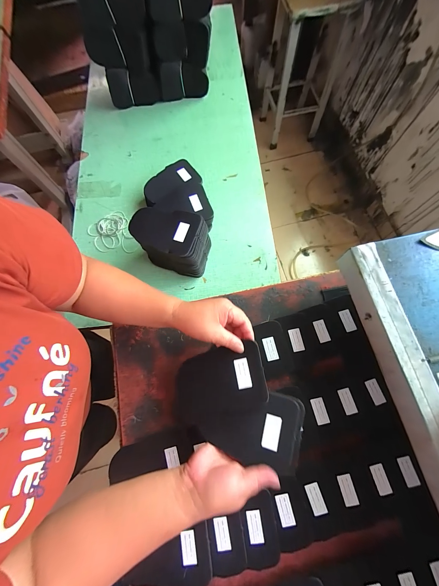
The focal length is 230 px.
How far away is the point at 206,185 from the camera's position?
64.2cm

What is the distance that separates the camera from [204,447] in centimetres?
32.5

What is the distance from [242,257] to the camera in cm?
58.1

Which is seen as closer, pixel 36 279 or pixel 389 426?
pixel 36 279

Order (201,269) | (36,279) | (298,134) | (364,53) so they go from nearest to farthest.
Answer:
(36,279)
(201,269)
(364,53)
(298,134)

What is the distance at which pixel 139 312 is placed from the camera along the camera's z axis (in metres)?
0.369

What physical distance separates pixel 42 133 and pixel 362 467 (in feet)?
6.510

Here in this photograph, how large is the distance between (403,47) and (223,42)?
0.811 m

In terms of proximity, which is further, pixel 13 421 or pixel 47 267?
pixel 47 267

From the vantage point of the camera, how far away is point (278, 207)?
1.454 m

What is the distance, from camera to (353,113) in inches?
51.87

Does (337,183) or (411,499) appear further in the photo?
(337,183)

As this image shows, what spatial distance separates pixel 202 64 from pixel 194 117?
0.404 ft

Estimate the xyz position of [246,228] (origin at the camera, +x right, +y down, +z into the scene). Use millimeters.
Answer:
(69, -168, 603)

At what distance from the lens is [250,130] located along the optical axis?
0.689 metres

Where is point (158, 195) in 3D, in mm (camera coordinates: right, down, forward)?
(-157, -249, 595)

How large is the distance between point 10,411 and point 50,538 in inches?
7.01

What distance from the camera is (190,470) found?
303mm

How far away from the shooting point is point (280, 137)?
154.8 cm

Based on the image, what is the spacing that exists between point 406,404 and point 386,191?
4.370 ft

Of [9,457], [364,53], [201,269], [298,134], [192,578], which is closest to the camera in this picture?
[9,457]

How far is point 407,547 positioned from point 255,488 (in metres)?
0.278

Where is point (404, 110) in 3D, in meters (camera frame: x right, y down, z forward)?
(0.844, -0.831, 1.055)
